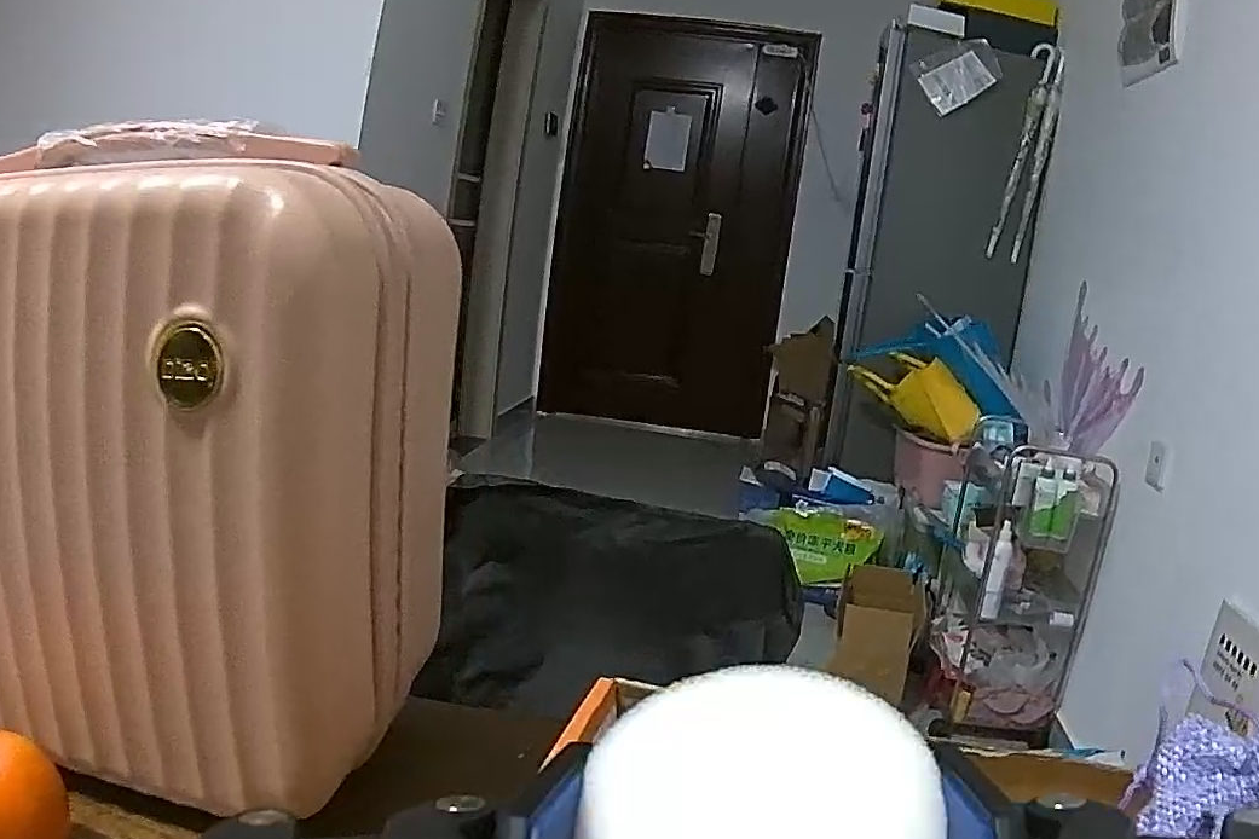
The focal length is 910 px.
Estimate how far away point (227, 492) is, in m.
0.236
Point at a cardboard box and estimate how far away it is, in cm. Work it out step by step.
Position in the image: (879, 614)
Edges: (838, 622), (914, 642)
Size in the image = sqrt((914 - 838)**2 + (642 - 622)**2) = 79 px
Physical size ~ 17.3 cm
Distance from the camera = focal length * physical size / size in the image = 910 * 17.3 / 79 = 199.3 cm
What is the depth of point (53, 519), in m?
0.236
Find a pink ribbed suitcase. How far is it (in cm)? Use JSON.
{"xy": [127, 424], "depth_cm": 22.8}
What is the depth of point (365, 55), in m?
2.057
